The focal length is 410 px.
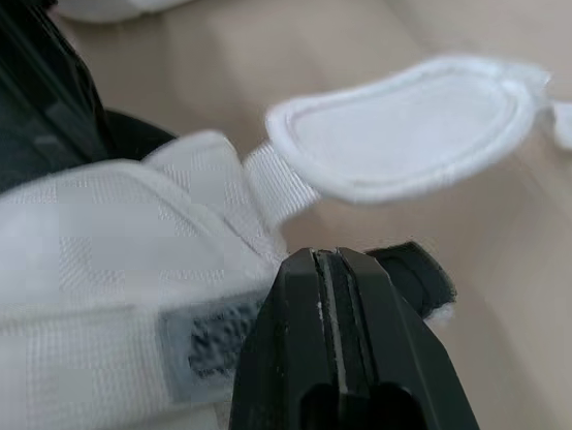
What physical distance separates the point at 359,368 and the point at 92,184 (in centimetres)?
8.6

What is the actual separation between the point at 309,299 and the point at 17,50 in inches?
4.57

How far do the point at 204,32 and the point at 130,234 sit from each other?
0.452 ft

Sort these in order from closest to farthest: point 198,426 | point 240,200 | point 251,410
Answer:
point 251,410
point 198,426
point 240,200

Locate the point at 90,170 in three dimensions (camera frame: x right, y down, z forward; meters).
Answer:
(-0.056, -0.013, 0.117)

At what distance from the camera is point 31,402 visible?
7.1 cm

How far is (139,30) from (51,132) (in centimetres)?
10.3

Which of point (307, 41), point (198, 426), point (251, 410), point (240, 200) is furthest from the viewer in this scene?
point (307, 41)

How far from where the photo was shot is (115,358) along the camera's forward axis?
77 millimetres

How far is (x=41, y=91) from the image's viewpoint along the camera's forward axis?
0.120 metres

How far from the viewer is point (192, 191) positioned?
0.112m

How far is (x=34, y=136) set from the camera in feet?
0.398

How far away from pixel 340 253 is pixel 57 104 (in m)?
0.097

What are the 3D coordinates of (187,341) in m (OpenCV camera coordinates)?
(-0.019, 0.025, 0.079)

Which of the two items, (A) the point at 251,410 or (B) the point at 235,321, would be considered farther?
(B) the point at 235,321

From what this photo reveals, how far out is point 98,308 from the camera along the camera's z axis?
0.268ft

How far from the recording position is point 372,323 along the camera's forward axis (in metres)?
0.064

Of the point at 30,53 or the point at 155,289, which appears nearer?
the point at 155,289

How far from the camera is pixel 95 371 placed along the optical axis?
0.246ft

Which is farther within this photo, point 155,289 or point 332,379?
point 155,289

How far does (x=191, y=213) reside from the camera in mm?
106

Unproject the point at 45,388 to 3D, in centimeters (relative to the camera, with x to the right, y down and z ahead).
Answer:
(-4.3, 3.1, 7.2)

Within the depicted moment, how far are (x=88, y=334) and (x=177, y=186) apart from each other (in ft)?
0.148
